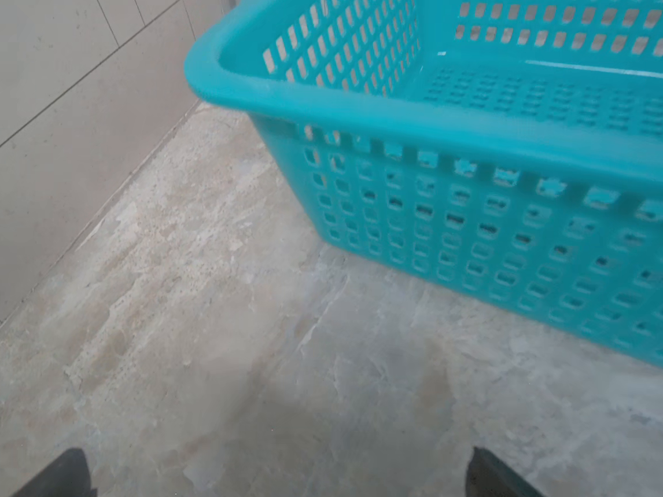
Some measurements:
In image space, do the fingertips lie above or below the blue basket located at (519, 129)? Below
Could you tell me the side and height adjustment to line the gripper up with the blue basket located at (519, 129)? 5.8 centimeters to the right; 6.8 centimeters up
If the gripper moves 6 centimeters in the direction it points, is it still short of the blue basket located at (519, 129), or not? No
